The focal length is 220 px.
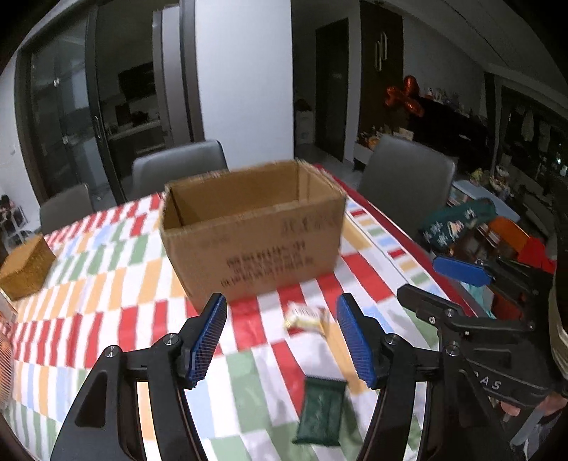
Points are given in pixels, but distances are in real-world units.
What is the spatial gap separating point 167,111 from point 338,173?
77.74 inches

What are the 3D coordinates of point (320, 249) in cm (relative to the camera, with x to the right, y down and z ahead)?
(5.4, 1.1, 30.4)

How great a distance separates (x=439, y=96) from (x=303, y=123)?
89.79 inches

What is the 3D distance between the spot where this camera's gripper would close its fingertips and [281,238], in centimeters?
14.0

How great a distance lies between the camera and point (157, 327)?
28.0cm

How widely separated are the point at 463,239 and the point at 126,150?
3.83 meters

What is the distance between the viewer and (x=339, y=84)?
2297 millimetres

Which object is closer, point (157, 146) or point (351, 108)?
point (351, 108)

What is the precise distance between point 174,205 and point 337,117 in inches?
118.56

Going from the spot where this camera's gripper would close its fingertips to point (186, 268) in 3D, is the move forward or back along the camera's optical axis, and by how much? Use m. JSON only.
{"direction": "forward", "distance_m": 0.110}

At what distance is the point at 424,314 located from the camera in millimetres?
110

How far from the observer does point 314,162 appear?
2.79 metres

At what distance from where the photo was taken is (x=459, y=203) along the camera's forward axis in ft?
4.89

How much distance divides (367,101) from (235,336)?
2.70m

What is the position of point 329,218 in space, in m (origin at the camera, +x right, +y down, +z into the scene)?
(0.061, -0.029, 0.272)

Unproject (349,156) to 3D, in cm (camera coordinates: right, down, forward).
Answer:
(89.3, -111.7, 262.5)

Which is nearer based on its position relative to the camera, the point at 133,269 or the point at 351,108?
the point at 133,269

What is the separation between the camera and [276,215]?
0.24 meters

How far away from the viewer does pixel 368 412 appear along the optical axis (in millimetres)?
186

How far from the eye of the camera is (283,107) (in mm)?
1245

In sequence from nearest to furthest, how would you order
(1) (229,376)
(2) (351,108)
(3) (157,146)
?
(1) (229,376)
(2) (351,108)
(3) (157,146)

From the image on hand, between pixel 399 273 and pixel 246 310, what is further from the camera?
pixel 399 273

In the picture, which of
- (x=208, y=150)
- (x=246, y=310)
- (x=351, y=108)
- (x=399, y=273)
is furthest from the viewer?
(x=351, y=108)

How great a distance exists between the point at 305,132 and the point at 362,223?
3357mm

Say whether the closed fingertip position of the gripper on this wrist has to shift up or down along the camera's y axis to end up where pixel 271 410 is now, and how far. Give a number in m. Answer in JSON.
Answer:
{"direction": "down", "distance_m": 0.163}

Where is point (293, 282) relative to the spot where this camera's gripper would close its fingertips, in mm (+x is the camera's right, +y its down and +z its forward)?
(18, 29, 201)

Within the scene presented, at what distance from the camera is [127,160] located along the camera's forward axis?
2615mm
